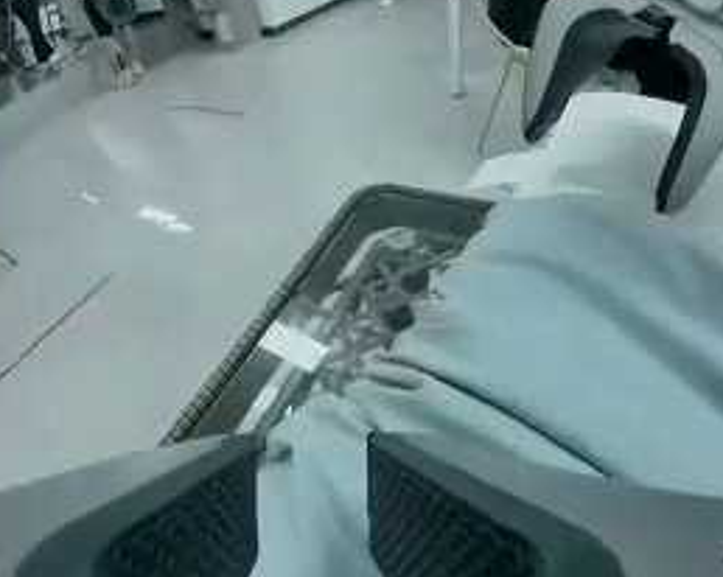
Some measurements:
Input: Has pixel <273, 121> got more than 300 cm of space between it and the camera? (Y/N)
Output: N.
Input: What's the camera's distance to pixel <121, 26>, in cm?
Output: Approximately 279.5 cm.
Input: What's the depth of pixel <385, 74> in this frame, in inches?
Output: Approximately 91.8 in.
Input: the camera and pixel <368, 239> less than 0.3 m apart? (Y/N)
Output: N.
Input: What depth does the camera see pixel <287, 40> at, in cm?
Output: It's 309.6 cm away.
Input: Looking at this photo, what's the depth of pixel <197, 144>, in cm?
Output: 198.8 cm, roughly.
